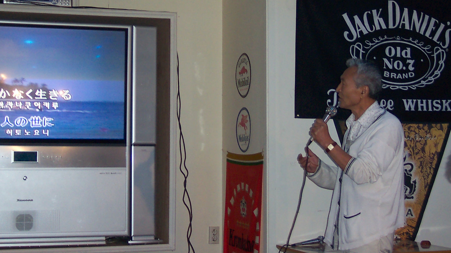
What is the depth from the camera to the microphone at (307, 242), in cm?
549.8
